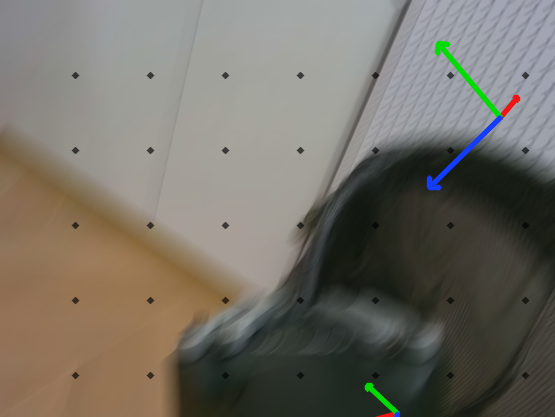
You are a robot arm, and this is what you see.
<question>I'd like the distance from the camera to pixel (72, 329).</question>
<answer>25.1 in</answer>
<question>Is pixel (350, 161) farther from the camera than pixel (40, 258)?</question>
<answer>nope</answer>
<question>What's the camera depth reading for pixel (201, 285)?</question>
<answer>34.8 in</answer>
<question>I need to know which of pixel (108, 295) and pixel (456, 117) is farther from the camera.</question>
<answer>pixel (108, 295)</answer>
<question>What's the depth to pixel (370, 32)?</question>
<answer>22.4 in</answer>
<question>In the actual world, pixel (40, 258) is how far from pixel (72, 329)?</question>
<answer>9.3 in</answer>
